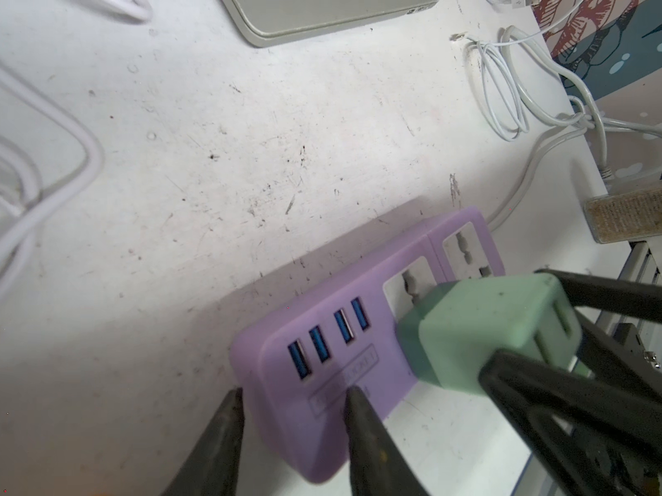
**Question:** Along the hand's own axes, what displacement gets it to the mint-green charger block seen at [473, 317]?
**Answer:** 0.065 m to the right, then 0.022 m up, then 0.014 m forward

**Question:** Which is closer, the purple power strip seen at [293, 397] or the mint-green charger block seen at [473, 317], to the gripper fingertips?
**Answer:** The purple power strip

